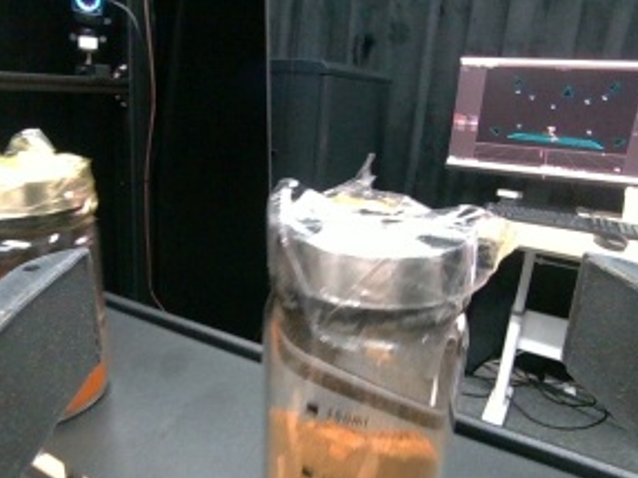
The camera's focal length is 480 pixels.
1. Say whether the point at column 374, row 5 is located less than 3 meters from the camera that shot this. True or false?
true
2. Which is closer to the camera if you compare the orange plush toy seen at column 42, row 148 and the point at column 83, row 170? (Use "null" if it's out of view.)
null
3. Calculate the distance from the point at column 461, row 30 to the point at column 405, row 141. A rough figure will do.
0.5 meters
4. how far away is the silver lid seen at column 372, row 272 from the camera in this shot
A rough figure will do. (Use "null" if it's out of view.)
0.1 meters
